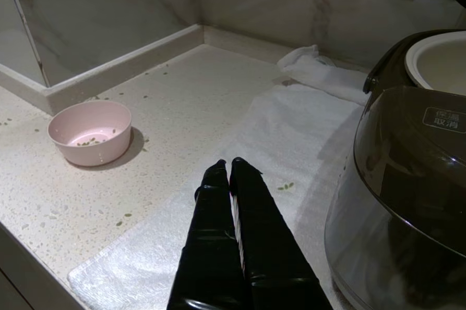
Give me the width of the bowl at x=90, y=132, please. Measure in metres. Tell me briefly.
The span of the bowl at x=90, y=132 from edge to edge is 0.118 metres.
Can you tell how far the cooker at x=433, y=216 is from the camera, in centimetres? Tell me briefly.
Measured from the camera, the cooker at x=433, y=216 is 17.8 centimetres away.
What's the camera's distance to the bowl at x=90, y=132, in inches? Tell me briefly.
In camera coordinates, the bowl at x=90, y=132 has a depth of 21.0 inches.
